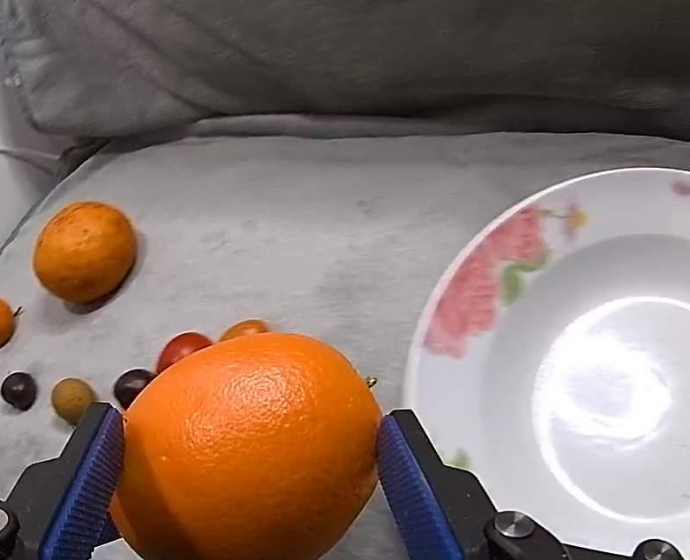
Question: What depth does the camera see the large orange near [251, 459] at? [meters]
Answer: roughly 0.108 meters

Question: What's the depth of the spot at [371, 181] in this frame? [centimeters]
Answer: roughly 30.5 centimeters

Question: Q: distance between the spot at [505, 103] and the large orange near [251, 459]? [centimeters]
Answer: roughly 24.9 centimeters

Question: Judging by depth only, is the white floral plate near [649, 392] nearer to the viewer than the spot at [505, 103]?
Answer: yes

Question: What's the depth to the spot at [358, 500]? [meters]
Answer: roughly 0.121 meters

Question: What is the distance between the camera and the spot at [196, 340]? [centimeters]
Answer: roughly 24.6 centimeters

